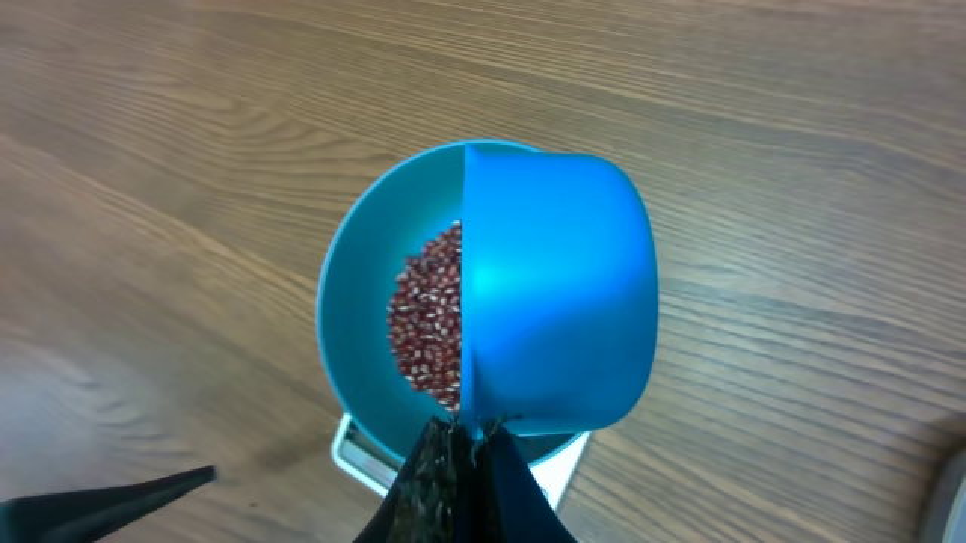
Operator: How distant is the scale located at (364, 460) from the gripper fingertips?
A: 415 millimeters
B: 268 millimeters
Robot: B
